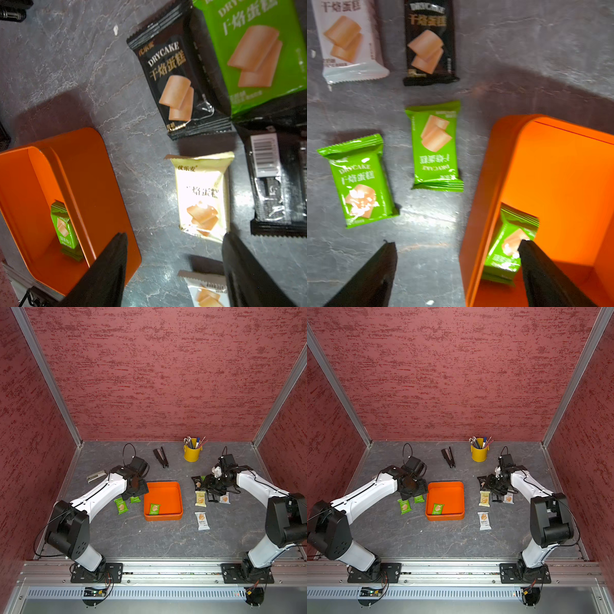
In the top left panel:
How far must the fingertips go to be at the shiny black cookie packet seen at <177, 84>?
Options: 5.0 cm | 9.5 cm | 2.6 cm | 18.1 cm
9.5 cm
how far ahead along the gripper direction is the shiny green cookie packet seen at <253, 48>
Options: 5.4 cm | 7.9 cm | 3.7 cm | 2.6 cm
5.4 cm
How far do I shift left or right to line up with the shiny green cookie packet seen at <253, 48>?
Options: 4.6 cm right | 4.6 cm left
4.6 cm right
